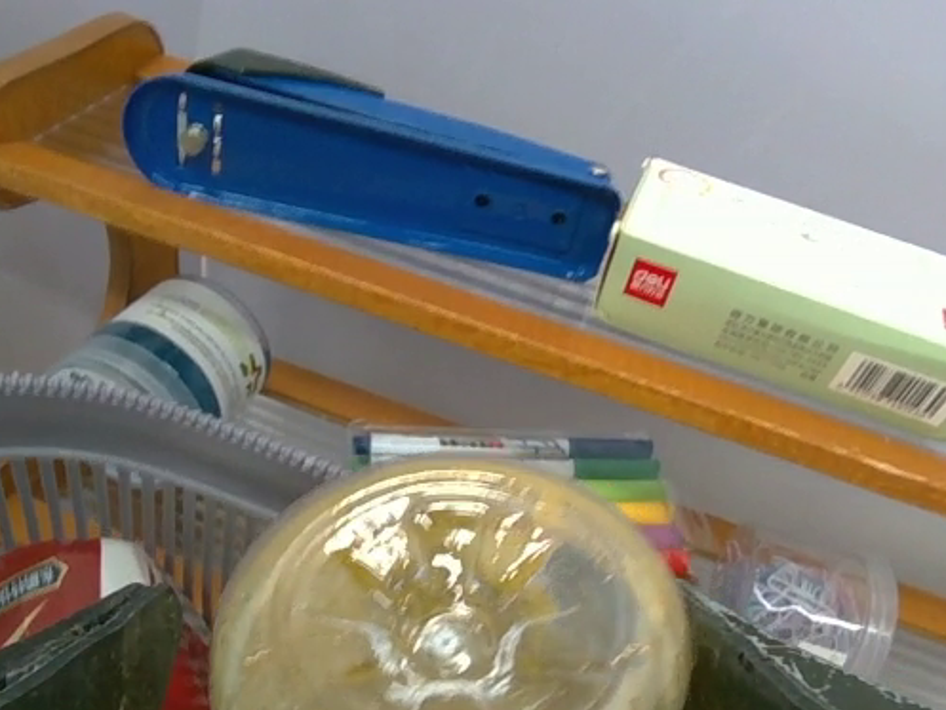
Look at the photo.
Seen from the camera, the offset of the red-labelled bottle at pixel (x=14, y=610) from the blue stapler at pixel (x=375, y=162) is 63 mm left, 125 mm down and 97 mm back.
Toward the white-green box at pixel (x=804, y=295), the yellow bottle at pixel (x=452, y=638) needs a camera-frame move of 96 mm right, 69 mm up and 116 mm forward.
